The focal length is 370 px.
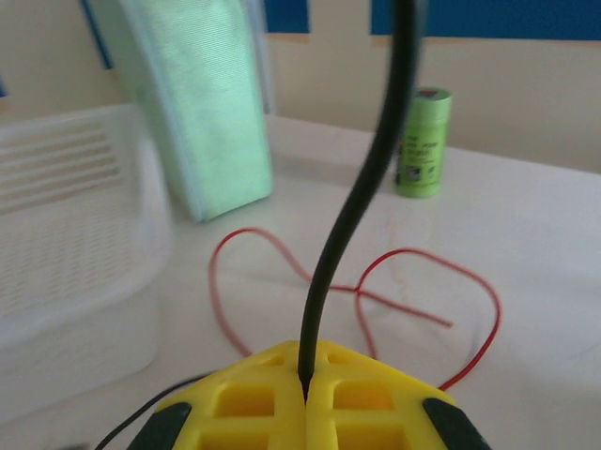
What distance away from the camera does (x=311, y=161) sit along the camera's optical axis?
499 millimetres

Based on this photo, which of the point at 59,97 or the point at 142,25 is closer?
the point at 142,25

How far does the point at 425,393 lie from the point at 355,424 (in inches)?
0.62

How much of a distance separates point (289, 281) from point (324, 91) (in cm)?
44.6

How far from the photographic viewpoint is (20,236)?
39.8 centimetres

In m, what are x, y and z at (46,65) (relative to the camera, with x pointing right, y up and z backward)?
(-0.316, 0.198, -0.453)

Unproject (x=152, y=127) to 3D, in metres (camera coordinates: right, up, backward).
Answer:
(-0.149, 0.098, -0.370)

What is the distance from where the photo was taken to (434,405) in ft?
0.203

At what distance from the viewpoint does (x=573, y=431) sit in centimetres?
20.2

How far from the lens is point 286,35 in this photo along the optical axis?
0.645 metres

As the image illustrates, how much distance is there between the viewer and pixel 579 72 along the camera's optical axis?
42.8cm

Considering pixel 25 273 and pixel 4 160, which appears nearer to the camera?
pixel 25 273

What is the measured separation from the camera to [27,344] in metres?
0.183

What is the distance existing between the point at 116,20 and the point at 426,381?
37.4 cm

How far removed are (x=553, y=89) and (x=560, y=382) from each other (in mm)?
380

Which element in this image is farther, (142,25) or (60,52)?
(60,52)

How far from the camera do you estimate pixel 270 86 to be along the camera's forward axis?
71.5 cm
